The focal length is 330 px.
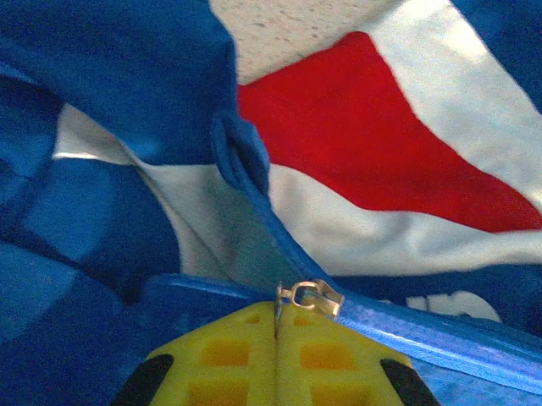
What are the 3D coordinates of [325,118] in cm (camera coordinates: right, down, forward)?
(3.2, -4.9, 19.2)

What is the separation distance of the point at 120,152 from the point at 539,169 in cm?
26.8

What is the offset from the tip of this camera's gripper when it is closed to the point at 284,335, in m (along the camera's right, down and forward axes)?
(0.002, -0.005, -0.021)

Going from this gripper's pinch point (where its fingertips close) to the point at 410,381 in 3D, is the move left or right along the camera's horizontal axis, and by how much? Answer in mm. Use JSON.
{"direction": "right", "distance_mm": 23}

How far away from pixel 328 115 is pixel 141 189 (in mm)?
112

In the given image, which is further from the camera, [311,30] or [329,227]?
[311,30]

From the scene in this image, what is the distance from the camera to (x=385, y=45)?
21.5cm

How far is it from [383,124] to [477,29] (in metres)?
0.11

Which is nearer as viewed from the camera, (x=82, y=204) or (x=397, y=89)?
(x=82, y=204)

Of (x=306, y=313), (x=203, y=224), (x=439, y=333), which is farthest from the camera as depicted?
(x=203, y=224)

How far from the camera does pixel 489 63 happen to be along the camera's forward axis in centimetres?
23.2

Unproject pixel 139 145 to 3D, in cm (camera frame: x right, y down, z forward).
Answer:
(-6.5, -2.8, 16.1)

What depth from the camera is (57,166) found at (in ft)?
0.53

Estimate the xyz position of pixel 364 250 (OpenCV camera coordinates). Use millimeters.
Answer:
(45, 23, 159)

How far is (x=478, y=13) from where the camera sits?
0.23 metres

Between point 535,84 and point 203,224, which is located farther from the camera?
point 535,84

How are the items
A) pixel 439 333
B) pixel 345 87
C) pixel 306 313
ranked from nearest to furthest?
pixel 306 313
pixel 439 333
pixel 345 87

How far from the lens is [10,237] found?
147 mm

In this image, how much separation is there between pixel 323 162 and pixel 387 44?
0.333 feet

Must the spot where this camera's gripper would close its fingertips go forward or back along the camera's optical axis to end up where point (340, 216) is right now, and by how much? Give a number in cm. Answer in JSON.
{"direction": "forward", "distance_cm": 6.6}

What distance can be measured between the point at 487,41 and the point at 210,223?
23.6 cm

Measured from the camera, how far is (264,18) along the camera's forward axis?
21.4cm

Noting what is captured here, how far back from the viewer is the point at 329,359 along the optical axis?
0.07 m

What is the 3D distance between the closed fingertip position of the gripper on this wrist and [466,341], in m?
0.07

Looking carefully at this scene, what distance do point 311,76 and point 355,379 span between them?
17.4 cm

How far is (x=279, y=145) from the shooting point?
0.554 ft

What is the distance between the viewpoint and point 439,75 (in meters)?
0.22
